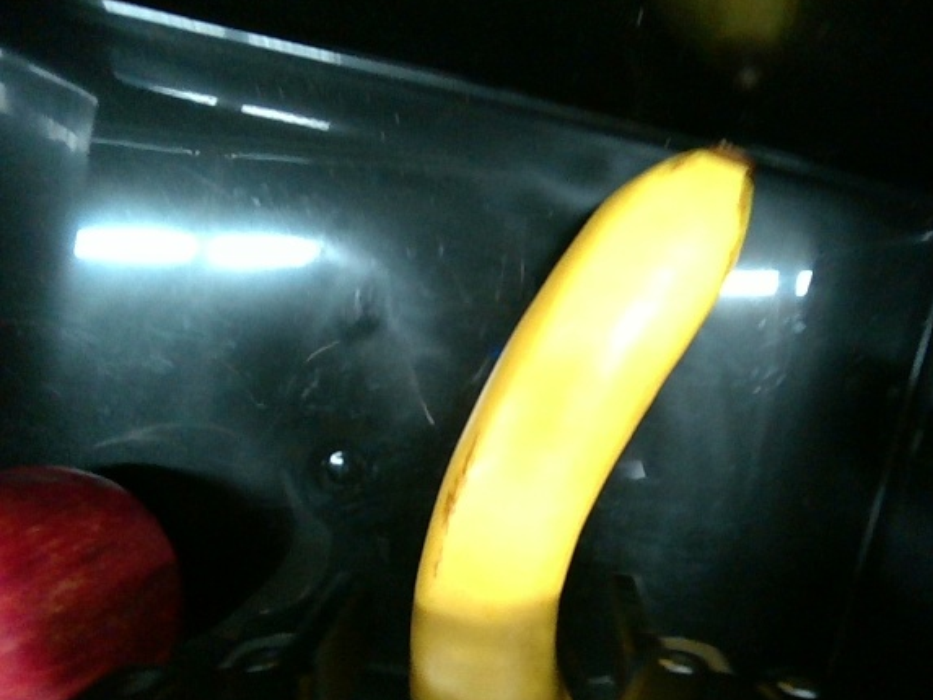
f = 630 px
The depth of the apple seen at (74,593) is 126mm.
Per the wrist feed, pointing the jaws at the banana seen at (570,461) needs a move up.
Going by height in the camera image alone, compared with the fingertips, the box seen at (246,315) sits higher.
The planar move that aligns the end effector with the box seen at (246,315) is 66mm to the left and 81mm up.
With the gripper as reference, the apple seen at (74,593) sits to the left.
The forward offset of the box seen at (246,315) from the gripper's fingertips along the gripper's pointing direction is 14mm.
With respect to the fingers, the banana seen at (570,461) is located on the right.
